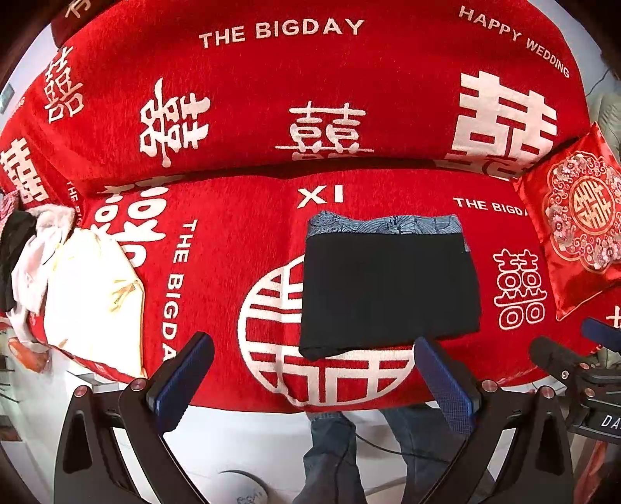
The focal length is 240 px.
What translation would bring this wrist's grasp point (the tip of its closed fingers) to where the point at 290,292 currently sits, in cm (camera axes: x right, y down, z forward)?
(-4.2, 1.7, 30.9)

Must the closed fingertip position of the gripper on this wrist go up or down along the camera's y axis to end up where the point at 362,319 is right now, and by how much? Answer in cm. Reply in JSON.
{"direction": "down", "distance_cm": 4.2}

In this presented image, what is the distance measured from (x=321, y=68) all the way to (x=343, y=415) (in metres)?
0.984

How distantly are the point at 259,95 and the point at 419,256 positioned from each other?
426 millimetres

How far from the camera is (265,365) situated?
1.245ft

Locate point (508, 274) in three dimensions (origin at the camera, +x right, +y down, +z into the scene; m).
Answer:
(0.418, 0.021, 0.388)

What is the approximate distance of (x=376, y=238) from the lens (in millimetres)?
357

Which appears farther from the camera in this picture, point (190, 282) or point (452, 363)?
point (190, 282)

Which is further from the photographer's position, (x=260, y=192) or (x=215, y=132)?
(x=260, y=192)

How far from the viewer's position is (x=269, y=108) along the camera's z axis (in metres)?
0.405

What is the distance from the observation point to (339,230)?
1.175 feet

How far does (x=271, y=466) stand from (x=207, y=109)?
1150 millimetres

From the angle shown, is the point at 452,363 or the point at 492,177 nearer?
the point at 452,363

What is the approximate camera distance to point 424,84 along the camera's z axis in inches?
13.63

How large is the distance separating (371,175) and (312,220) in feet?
0.743

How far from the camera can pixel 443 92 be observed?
1.150 feet

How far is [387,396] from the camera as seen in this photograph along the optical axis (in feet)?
1.202

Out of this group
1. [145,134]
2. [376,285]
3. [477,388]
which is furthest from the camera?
[145,134]

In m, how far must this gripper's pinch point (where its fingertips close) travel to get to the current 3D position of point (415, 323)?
0.240

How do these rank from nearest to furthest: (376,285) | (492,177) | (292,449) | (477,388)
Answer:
(477,388) < (376,285) < (492,177) < (292,449)

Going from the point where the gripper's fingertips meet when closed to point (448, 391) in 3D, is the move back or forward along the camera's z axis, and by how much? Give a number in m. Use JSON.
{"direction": "back", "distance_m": 0.054}

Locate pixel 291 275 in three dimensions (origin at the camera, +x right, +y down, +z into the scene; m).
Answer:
(-0.040, 0.021, 0.452)

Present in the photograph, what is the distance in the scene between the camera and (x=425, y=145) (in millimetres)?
444

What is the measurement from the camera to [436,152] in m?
0.455

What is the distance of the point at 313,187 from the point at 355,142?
5.41 inches

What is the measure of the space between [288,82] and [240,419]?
104.4 cm

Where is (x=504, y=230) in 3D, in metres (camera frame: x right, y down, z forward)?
(0.454, -0.081, 0.431)
